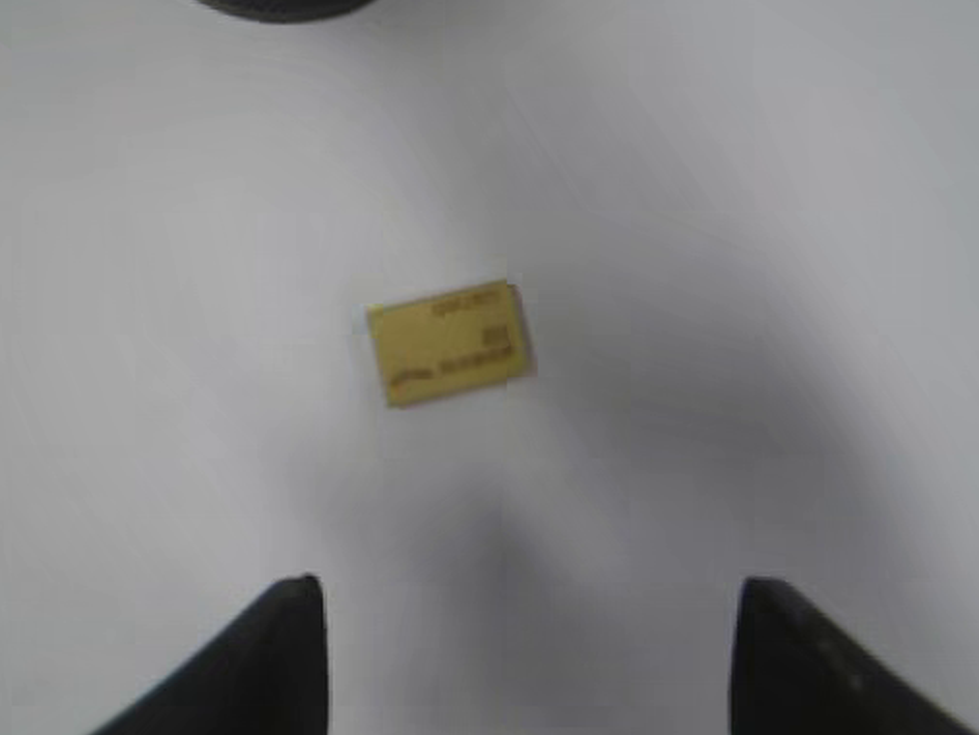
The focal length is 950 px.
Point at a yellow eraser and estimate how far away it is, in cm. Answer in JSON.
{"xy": [457, 341], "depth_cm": 21.1}
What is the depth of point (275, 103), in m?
0.214
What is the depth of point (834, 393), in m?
0.223
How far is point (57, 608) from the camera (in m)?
0.215
